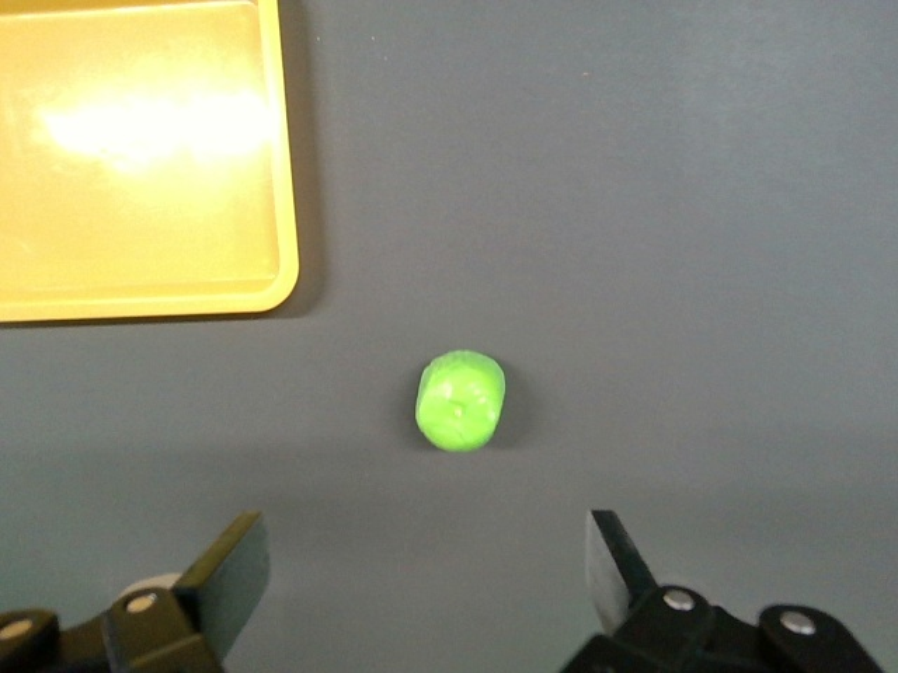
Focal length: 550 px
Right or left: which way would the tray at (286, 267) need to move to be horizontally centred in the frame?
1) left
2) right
2)
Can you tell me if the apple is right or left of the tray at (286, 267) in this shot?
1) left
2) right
2)
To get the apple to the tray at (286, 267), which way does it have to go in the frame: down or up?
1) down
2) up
2)
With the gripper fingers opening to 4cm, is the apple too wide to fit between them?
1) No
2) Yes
2)
